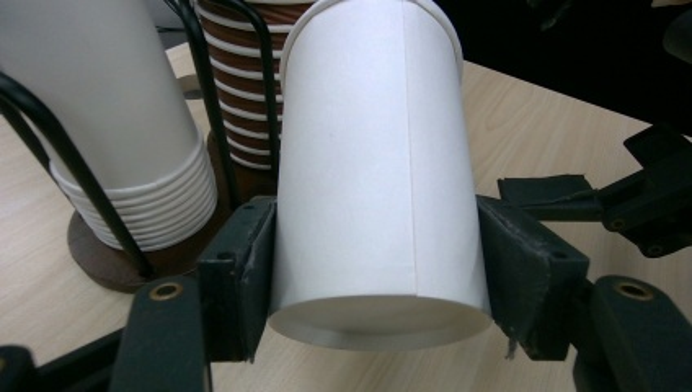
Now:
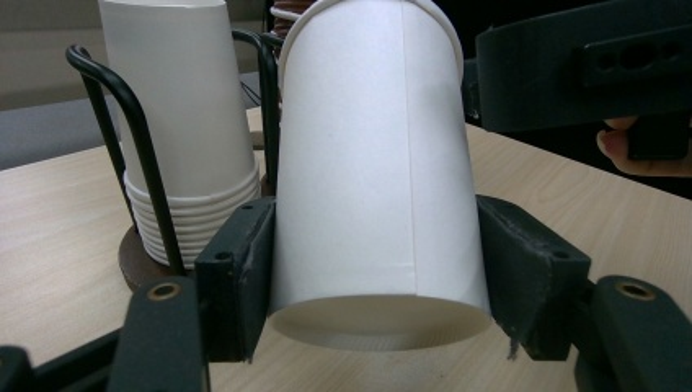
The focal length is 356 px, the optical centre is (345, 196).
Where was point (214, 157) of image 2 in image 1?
[151, 142]
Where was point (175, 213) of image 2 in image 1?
[120, 204]
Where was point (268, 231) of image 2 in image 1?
on the gripper
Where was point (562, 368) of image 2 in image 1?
hidden
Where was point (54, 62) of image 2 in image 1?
out of view
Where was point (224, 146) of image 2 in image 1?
[160, 128]
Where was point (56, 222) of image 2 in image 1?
out of view
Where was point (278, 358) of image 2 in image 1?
hidden
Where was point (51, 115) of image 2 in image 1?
out of view
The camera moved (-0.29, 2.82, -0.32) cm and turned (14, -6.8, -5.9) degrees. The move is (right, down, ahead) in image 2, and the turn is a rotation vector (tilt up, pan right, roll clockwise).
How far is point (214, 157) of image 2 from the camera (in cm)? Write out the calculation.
Match in image 1: (151, 142)
Lens distortion: small
Corrected for the turn = (151, 142) rotated by (-14, 6.8, 5.9) degrees = (206, 214)
Shift in y = 214 - 157 = 57 px
Pixels from centre = 214 - 196 = 18 px
Depth = (focal length × move down - pixels from centre × move ahead) / shift = (356 × 2.82 - 18 × (-0.32)) / 57 = (1003.92 - (-5.76)) / 57 = 1009.68 / 57 = 17.7 cm
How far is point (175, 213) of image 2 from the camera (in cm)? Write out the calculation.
Match in image 1: (120, 204)
Lens distortion: small
Corrected for the turn = (120, 204) rotated by (-14, 6.8, 5.9) degrees = (166, 269)
Shift in y = 269 - 213 = 56 px
Pixels from centre = 269 - 196 = 73 px
Depth = (focal length × move down - pixels from centre × move ahead) / shift = (356 × 2.82 - 73 × (-0.32)) / 56 = (1003.92 - (-23.36)) / 56 = 1027.28 / 56 = 18.3 cm
